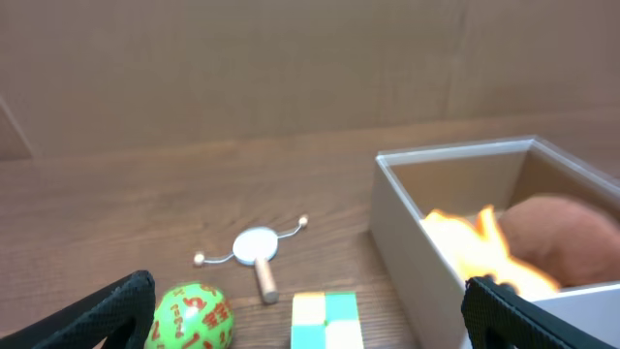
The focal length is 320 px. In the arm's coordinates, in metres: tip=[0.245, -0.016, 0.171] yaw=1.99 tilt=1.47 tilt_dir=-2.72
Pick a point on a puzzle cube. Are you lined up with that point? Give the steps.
Puzzle cube: pixel (325, 329)
Spot straight below the gripper: below the image
Offset right in the image ≈ 0.008 m
Offset up in the image ≈ 0.071 m
Image right, in the arm's axes = (cos(yaw), sin(yaw)) = (cos(1.99), sin(1.99)) = (-0.407, 0.913)
Image up, in the arm's axes = (-sin(yaw), cos(yaw)) = (-0.913, -0.407)
Move = offset right × image right + offset up × image up = 0.008 × (-0.407, 0.913) + 0.071 × (-0.913, -0.407) = (-0.068, -0.022) m
New position = tip + move = (0.245, -0.016) + (-0.068, -0.022) = (0.177, -0.038) m
Length of the move = √((-0.068)² + (-0.022)²) = 0.071 m
Lined up (within 0.02 m)? 0.071 ≥ 0.02, so no
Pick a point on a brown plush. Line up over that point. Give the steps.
Brown plush: pixel (563, 236)
Spot straight below the gripper: below the image
Offset right in the image ≈ 0.207 m
Offset up in the image ≈ 0.131 m
Image right, in the arm's axes = (cos(yaw), sin(yaw)) = (cos(1.99), sin(1.99)) = (-0.407, 0.913)
Image up, in the arm's axes = (-sin(yaw), cos(yaw)) = (-0.913, -0.407)
Move = offset right × image right + offset up × image up = 0.207 × (-0.407, 0.913) + 0.131 × (-0.913, -0.407) = (-0.204, 0.136) m
New position = tip + move = (0.245, -0.016) + (-0.204, 0.136) = (0.041, 0.120) m
Length of the move = √((-0.204)² + 0.136²) = 0.245 m
Lined up already (within 0.02 m)? 0.245 ≥ 0.02, so no
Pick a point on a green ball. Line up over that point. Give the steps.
Green ball: pixel (195, 318)
Spot straight below the gripper: below the image
Offset right in the image ≈ -0.085 m
Offset up in the image ≈ 0.072 m
Image right, in the arm's axes = (cos(yaw), sin(yaw)) = (cos(1.99), sin(1.99)) = (-0.407, 0.913)
Image up, in the arm's axes = (-sin(yaw), cos(yaw)) = (-0.913, -0.407)
Move = offset right × image right + offset up × image up = -0.085 × (-0.407, 0.913) + 0.072 × (-0.913, -0.407) = (-0.031, -0.107) m
New position = tip + move = (0.245, -0.016) + (-0.031, -0.107) = (0.214, -0.123) m
Length of the move = √((-0.031)² + (-0.107)²) = 0.111 m
Lined up already (within 0.02 m)? 0.111 ≥ 0.02, so no
